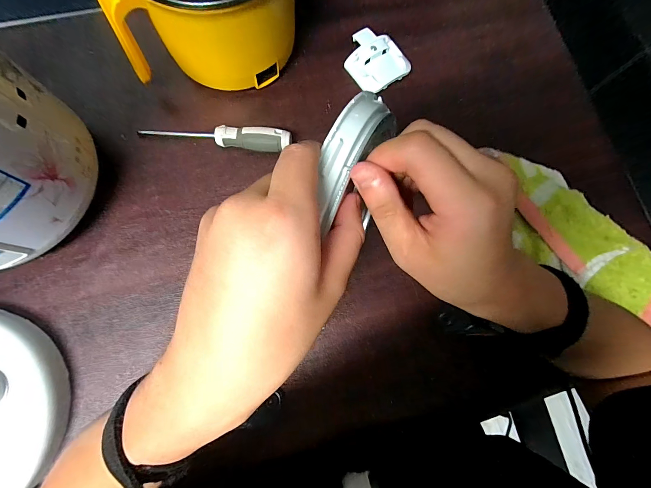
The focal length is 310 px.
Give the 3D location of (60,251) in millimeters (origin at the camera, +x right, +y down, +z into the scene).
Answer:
(-294, 8, 339)

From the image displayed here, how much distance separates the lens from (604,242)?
1.129 ft

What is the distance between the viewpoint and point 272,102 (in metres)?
0.397

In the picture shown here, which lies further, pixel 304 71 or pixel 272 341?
pixel 304 71

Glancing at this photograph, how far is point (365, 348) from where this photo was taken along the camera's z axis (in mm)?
337

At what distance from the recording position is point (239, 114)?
39.1 cm

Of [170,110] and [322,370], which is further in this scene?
[170,110]

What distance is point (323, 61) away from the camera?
0.409 meters

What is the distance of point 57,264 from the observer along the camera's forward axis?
335 mm

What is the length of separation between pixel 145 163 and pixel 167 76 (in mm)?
129

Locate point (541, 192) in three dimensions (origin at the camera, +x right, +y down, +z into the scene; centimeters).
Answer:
(25.2, -6.0, 35.5)

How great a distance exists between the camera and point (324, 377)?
329mm

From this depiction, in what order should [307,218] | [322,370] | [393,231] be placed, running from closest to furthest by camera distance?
[307,218]
[393,231]
[322,370]

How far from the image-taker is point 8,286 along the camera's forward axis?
1.082 feet

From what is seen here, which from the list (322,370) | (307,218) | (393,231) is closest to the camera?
(307,218)

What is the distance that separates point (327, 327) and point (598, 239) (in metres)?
0.322

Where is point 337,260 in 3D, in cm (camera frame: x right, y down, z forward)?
(0.6, 0.8, 14.6)

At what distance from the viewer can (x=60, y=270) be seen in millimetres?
335

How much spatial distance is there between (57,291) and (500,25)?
2.208ft

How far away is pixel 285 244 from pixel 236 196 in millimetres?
29

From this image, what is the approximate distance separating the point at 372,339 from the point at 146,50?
45.3cm

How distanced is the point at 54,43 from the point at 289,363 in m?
0.531

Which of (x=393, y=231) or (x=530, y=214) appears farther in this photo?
(x=530, y=214)
